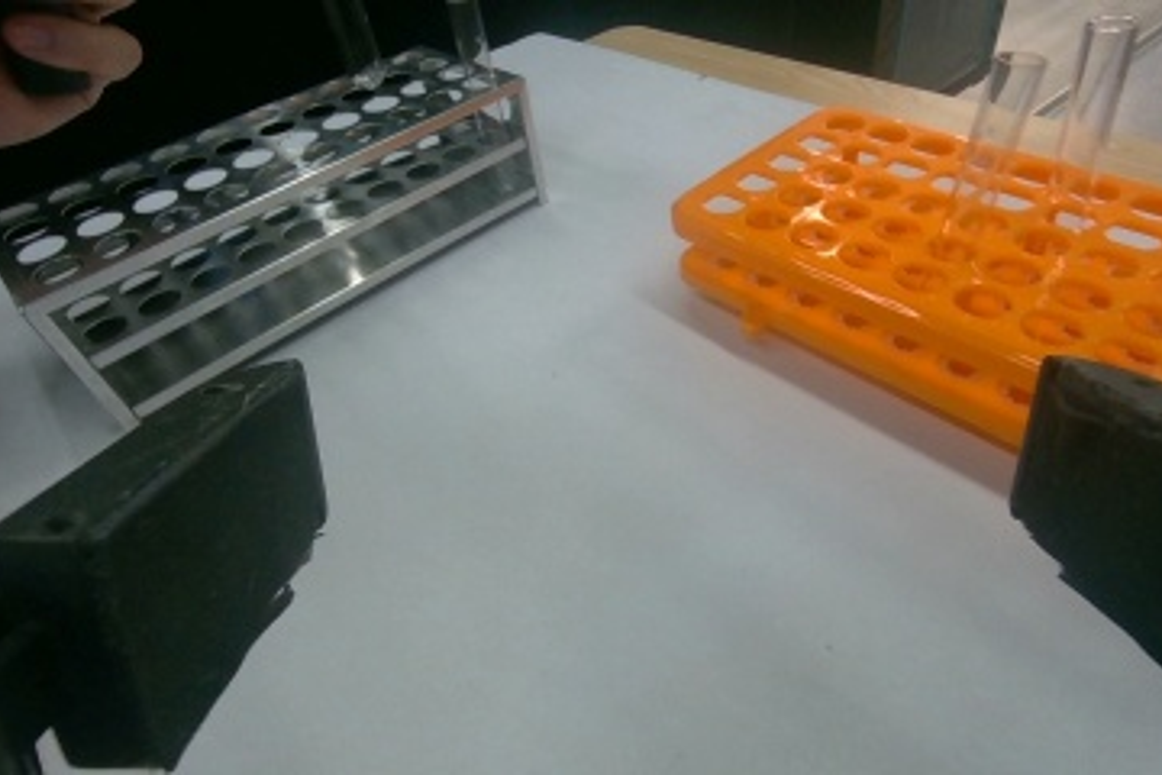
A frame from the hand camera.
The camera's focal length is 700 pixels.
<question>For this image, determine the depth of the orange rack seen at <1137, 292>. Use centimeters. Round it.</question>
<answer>23</answer>
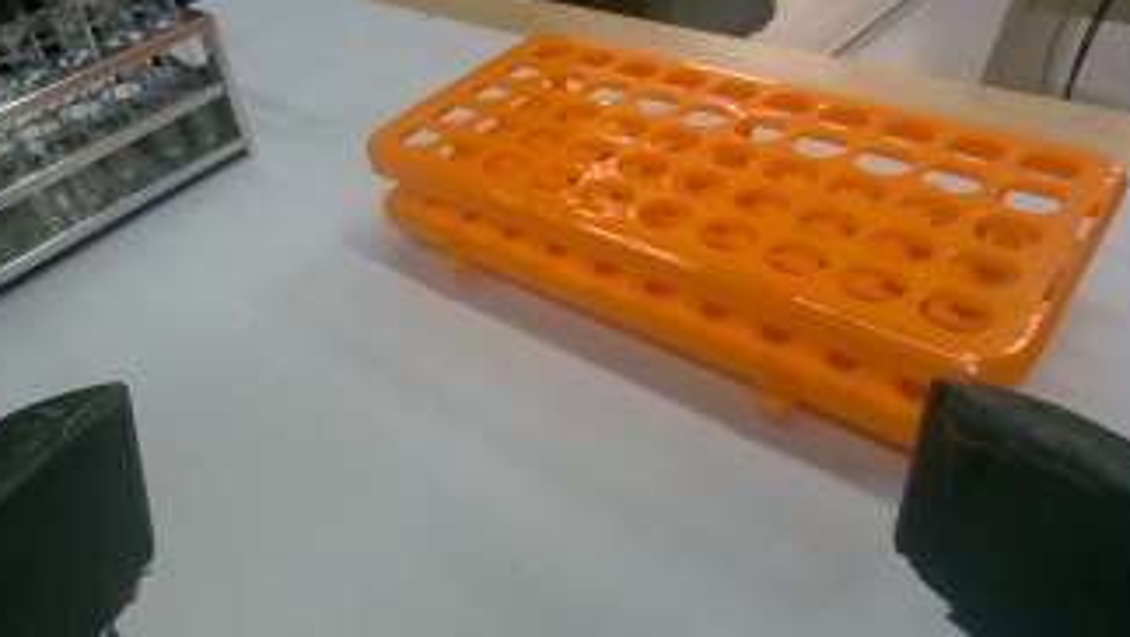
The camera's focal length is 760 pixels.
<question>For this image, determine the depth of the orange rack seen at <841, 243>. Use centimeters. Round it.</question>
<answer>23</answer>
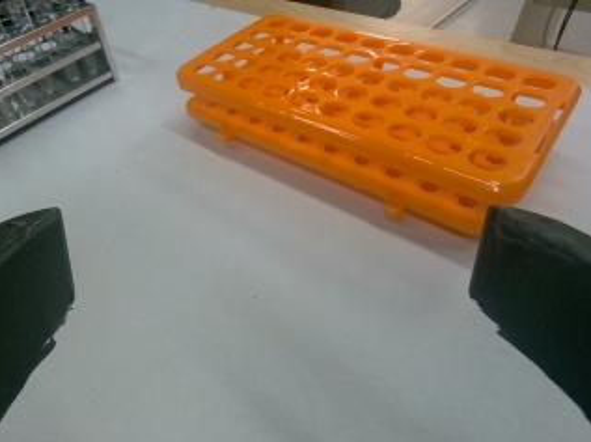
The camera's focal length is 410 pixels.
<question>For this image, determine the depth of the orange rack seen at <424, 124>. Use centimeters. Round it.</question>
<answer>23</answer>
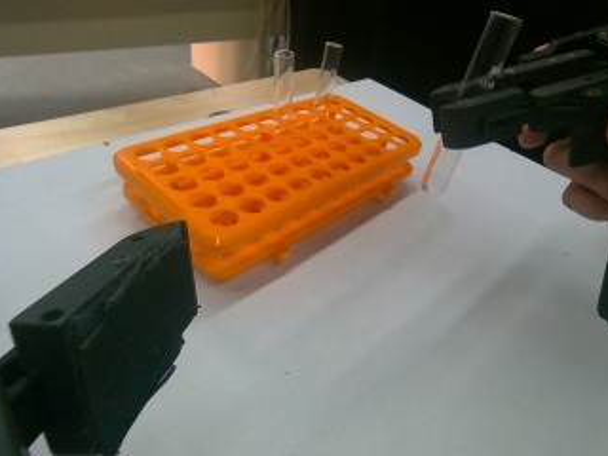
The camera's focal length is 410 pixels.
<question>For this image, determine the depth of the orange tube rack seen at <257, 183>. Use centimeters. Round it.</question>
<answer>31</answer>
